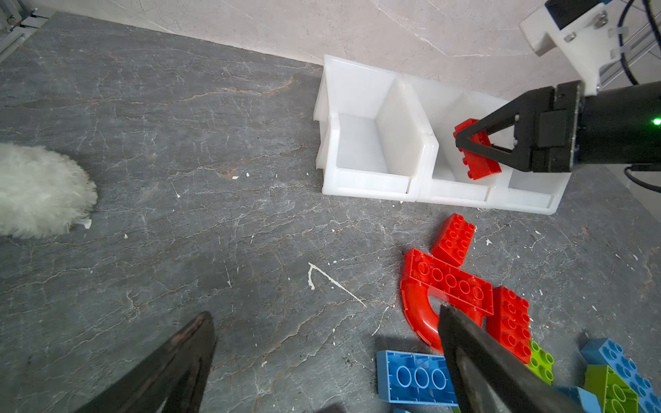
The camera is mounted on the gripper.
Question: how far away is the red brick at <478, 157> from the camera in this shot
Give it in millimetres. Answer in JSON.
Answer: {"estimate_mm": 256}

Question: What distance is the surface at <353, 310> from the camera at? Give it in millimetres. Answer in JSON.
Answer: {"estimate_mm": 225}

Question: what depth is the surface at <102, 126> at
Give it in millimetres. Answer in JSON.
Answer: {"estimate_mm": 259}

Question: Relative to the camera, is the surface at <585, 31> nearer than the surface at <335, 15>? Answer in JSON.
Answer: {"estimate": true}

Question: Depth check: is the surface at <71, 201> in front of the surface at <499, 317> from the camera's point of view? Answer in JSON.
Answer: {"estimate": true}

